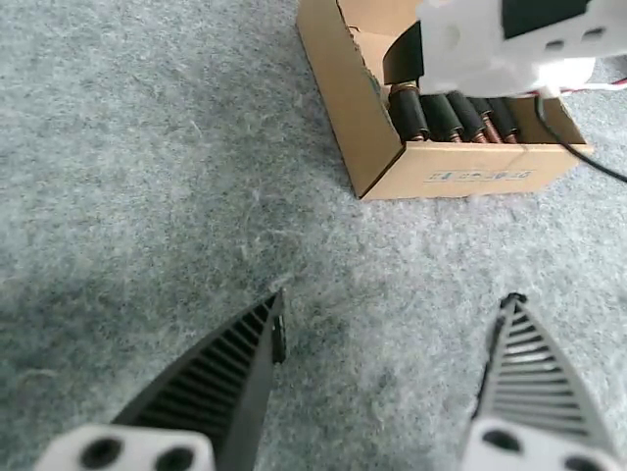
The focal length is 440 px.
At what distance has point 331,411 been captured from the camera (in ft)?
0.629

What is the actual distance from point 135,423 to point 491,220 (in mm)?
260

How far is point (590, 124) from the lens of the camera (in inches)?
15.81

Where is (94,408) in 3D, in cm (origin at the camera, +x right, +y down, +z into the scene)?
(-7.9, 6.3, 16.1)

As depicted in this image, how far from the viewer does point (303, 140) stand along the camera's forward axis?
26.2 cm

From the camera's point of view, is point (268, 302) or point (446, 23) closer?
point (268, 302)

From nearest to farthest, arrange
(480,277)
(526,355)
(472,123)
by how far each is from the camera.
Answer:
(526,355) < (480,277) < (472,123)

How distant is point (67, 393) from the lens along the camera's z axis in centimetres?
16.0

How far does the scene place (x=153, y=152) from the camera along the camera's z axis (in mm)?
221

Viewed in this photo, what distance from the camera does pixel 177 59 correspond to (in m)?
0.256

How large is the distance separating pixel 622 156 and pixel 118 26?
0.418m

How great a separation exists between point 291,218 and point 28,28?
168 mm

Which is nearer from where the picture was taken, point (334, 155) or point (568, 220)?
point (334, 155)

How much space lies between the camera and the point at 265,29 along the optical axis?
0.976ft

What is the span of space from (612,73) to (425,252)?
1.276 feet

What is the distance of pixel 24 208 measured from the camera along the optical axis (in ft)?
0.607

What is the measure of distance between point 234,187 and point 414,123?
128 mm

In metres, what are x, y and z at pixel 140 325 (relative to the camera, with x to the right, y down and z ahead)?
(-0.070, 0.037, 0.180)

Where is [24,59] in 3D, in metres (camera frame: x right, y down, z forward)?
(-0.143, -0.087, 0.220)

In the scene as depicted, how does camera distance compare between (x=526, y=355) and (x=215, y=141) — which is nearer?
(x=526, y=355)

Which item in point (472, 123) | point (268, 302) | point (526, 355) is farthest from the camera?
point (472, 123)

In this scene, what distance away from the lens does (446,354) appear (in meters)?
0.227
